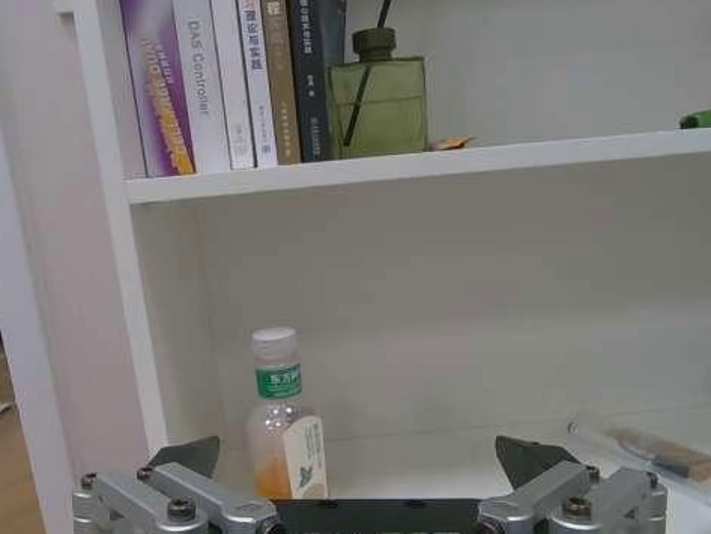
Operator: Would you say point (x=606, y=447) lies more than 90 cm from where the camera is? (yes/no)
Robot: no
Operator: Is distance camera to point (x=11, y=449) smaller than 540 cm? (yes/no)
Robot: yes
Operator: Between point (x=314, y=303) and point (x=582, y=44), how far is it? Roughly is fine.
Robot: about 42 cm
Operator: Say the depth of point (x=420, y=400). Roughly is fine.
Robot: about 75 cm
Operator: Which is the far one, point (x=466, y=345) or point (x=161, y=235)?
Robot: point (x=466, y=345)
